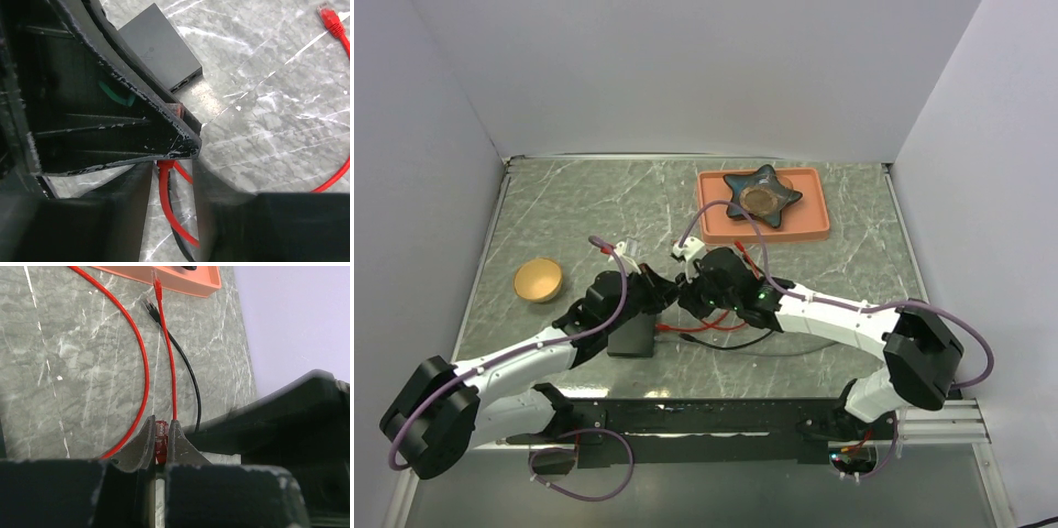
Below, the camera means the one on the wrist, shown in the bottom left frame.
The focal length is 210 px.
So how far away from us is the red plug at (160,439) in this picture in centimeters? 10.6 centimeters
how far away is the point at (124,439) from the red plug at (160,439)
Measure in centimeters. 18.4 centimeters
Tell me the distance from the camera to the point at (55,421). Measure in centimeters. 22.0 centimeters
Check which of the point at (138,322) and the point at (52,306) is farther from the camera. the point at (138,322)
